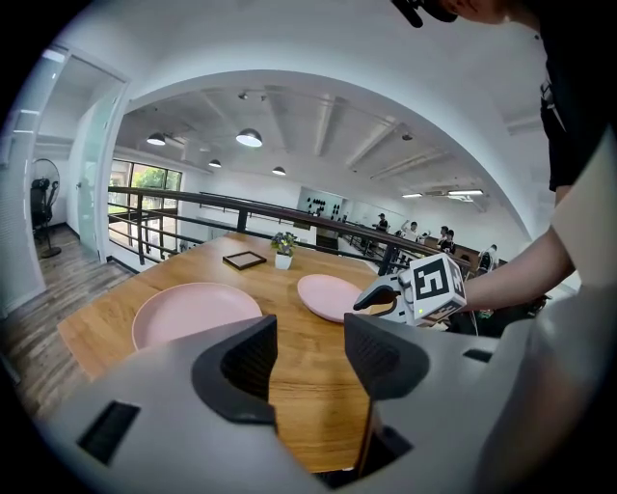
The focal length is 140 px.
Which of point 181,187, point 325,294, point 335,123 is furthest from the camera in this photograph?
point 181,187

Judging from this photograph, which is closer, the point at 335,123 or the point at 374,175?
the point at 335,123

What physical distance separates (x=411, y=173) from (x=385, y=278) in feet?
19.588

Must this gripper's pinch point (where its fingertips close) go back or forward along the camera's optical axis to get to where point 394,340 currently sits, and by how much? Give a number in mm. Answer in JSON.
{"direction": "back", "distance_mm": 57}

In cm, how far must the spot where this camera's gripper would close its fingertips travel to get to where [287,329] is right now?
25.1

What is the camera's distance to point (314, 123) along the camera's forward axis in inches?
134.41

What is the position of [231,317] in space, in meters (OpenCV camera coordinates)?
(-0.174, 0.159, 0.285)

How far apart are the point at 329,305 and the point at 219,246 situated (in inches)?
23.11

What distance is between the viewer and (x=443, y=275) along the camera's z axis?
0.153 metres

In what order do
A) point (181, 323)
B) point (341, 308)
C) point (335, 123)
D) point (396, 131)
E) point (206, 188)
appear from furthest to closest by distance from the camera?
point (206, 188) > point (335, 123) > point (396, 131) > point (341, 308) > point (181, 323)

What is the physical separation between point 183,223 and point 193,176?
2156mm

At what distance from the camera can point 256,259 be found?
24.74 inches

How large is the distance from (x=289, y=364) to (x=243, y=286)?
0.911 ft

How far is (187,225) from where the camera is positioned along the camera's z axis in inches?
180.95

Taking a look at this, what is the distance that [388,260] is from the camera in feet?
3.903

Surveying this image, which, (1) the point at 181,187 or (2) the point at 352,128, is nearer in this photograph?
(2) the point at 352,128

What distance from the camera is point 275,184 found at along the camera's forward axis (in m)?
5.675

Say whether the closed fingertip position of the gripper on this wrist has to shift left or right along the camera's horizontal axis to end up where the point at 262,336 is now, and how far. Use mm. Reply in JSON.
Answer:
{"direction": "left", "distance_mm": 34}

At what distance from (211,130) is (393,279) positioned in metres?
6.166

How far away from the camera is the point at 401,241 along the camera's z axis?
115.9 cm

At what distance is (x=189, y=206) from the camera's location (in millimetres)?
5054

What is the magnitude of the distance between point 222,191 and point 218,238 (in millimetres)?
6353

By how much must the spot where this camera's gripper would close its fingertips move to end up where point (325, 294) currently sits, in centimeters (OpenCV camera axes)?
(4.7, 11.1, 37.8)

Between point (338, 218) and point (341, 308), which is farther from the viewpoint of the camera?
point (338, 218)

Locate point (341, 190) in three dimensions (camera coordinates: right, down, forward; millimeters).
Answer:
(1375, -2421, 5906)

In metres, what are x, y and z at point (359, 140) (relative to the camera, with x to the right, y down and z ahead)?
(1.525, -3.292, 3.767)

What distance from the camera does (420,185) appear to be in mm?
4669
